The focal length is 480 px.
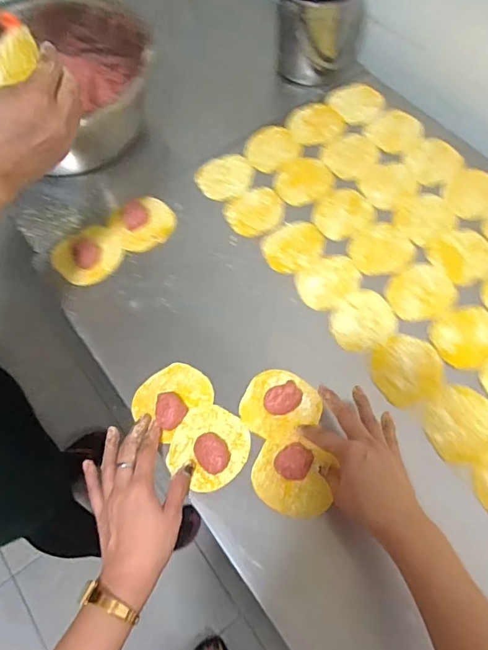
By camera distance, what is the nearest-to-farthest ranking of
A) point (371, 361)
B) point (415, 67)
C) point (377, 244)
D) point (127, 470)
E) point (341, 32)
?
point (127, 470), point (371, 361), point (377, 244), point (341, 32), point (415, 67)

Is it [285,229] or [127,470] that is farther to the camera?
[285,229]

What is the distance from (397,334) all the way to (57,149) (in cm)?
41.0

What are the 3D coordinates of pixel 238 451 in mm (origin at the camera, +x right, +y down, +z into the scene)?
(-6, 132, 507)

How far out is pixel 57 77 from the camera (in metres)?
0.420

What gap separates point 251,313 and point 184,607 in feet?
2.849

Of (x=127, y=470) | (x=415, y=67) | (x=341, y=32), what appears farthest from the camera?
(x=415, y=67)

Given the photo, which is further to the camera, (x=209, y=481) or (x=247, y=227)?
(x=247, y=227)

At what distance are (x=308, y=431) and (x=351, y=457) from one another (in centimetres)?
6.5

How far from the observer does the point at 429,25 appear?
0.775 metres

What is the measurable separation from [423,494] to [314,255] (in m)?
0.306

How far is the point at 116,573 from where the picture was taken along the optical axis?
0.414 meters

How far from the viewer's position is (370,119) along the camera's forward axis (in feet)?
2.398

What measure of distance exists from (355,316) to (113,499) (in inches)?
13.23

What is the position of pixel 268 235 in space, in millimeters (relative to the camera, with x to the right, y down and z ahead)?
(32, -118, 640)

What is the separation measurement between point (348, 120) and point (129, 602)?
681 mm

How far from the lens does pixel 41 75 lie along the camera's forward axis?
402mm

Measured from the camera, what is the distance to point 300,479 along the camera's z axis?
49.1cm

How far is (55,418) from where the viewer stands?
1495 mm

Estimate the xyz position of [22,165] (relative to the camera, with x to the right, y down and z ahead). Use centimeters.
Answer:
(-18.5, -13.4, 40.6)

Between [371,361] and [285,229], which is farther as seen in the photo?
[285,229]

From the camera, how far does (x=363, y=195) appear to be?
0.664m

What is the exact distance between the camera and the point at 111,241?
24.65 inches
